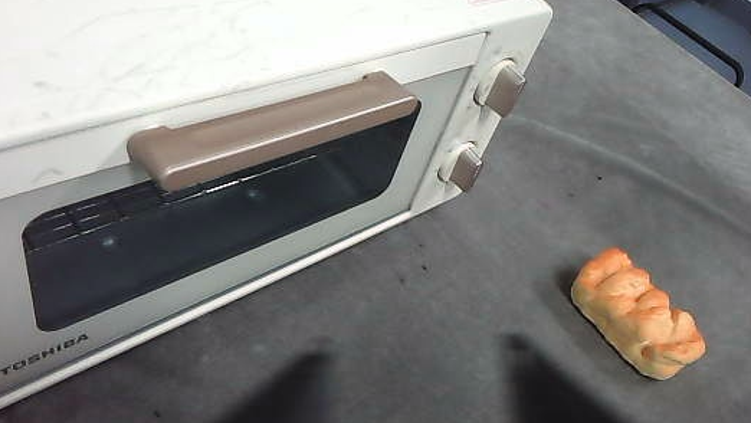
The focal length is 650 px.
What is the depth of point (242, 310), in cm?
43.7
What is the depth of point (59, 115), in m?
0.235
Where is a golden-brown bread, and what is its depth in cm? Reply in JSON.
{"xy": [638, 311], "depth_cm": 49.9}
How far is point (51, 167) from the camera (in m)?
0.243
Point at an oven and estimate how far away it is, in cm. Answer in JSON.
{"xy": [238, 69], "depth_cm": 28.3}
